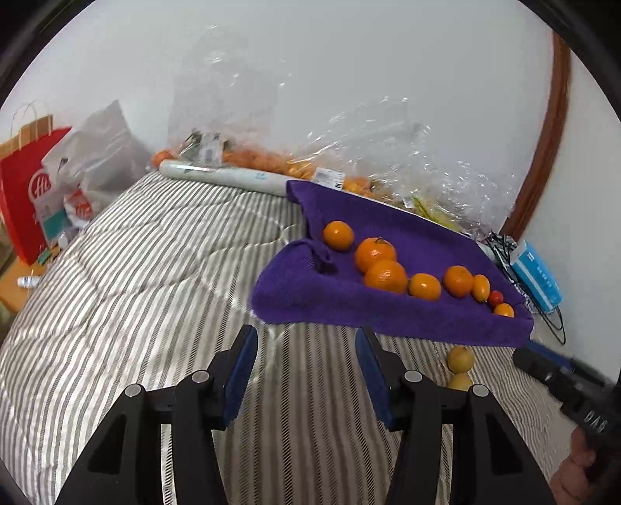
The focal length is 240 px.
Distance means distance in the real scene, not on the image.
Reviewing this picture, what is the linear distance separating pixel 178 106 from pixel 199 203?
0.471 ft

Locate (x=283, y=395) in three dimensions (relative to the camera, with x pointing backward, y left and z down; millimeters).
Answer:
(-135, 15, 79)

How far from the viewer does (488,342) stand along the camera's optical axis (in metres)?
0.211

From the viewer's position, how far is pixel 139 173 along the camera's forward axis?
0.380 metres

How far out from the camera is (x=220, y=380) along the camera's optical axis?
0.251ft

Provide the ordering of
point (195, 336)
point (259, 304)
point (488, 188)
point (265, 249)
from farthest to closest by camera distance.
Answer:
point (488, 188)
point (265, 249)
point (259, 304)
point (195, 336)

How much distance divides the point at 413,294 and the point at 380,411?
0.178 metres

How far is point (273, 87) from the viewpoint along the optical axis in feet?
0.847

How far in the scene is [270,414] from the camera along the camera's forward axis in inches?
4.82

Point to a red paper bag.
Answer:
(27, 194)

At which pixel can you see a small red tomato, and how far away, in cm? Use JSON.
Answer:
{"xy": [496, 298], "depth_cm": 25.1}

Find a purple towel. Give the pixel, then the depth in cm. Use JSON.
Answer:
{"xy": [349, 311], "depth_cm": 18.3}

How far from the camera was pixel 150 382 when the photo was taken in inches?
4.45

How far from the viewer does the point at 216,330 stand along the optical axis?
158 millimetres

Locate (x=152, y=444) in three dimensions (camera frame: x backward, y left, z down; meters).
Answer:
(-0.050, 0.051, 0.058)

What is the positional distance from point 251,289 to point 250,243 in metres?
0.067

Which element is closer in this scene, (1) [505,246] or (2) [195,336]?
(2) [195,336]

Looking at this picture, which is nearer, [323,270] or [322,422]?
[322,422]

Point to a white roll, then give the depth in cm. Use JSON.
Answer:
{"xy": [221, 177], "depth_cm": 32.8}

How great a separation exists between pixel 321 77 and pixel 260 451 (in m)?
0.542

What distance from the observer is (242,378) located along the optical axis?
0.288 feet
